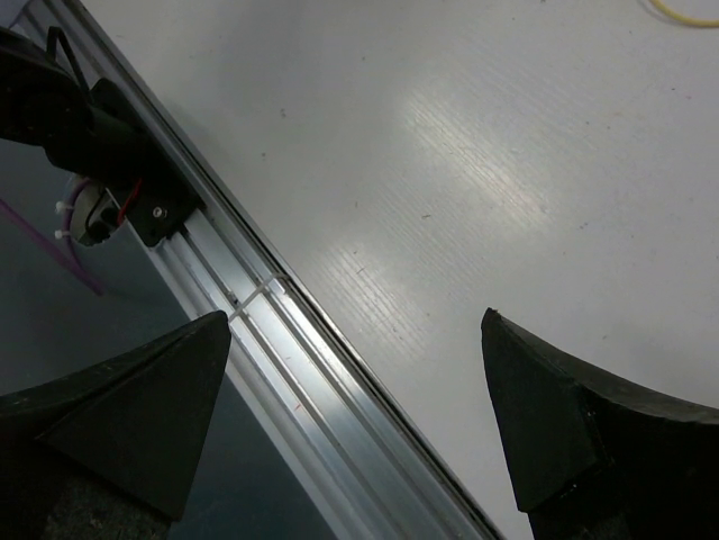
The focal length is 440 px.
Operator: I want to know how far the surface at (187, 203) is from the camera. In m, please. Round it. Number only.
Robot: 0.40
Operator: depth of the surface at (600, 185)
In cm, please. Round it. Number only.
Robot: 29
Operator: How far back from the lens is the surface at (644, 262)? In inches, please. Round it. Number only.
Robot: 11
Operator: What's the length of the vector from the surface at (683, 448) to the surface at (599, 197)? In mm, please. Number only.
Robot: 277
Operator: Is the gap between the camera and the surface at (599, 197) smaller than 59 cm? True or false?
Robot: true
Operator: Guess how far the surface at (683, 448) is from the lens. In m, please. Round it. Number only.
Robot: 0.05
